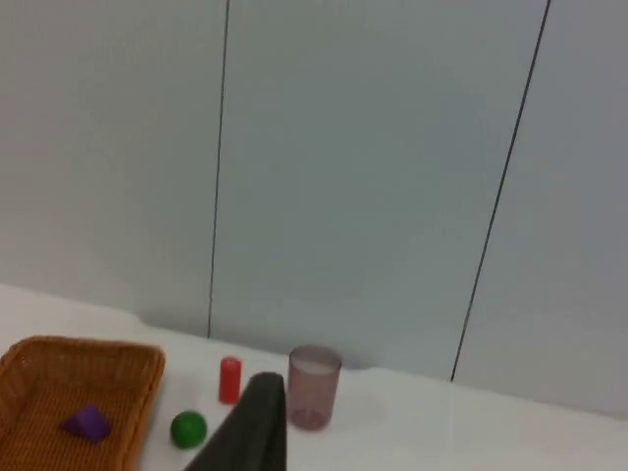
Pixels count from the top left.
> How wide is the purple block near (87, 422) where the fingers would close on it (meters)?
0.048 m, roughly.
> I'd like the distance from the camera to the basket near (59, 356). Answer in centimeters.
Maybe 79.5 cm.
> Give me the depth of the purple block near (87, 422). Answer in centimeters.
70.7 cm, roughly.
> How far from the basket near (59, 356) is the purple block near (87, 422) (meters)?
Close to 0.129 m.
